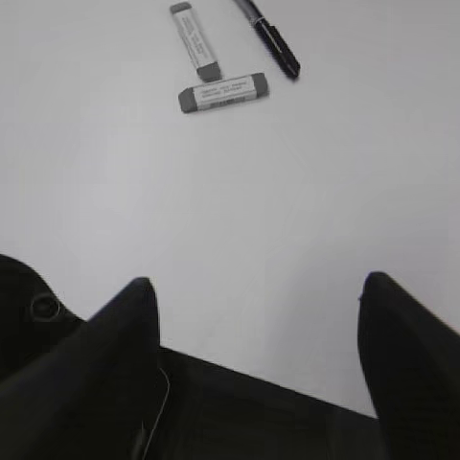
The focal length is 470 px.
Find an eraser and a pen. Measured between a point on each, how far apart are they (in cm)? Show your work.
Eraser: at (208, 96), depth ~ 33.6 cm
Pen: at (282, 55), depth ~ 34.8 cm
Offset across the image ~ 6.3 cm
Depth offset = 34.8 - 33.6 = 1.2 cm
Straight-line distance = sqrt(offset across the image**2 + depth offset**2) = sqrt(6.3**2 + 1.2**2) = 6.4 cm
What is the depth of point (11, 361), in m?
0.313
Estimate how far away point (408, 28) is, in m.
0.371
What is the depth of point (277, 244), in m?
0.336
